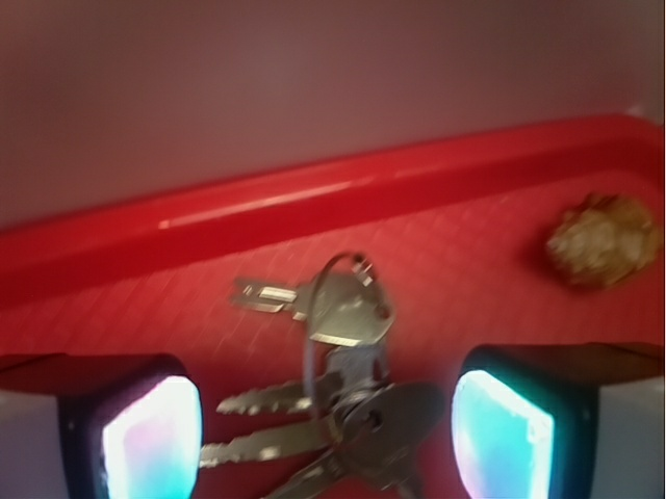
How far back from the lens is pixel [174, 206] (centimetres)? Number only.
10.6
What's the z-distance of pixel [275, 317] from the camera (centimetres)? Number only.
11.3
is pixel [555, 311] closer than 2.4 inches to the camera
no
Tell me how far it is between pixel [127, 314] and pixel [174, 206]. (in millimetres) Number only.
39
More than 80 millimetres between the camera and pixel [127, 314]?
yes
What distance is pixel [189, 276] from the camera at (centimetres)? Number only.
11.5
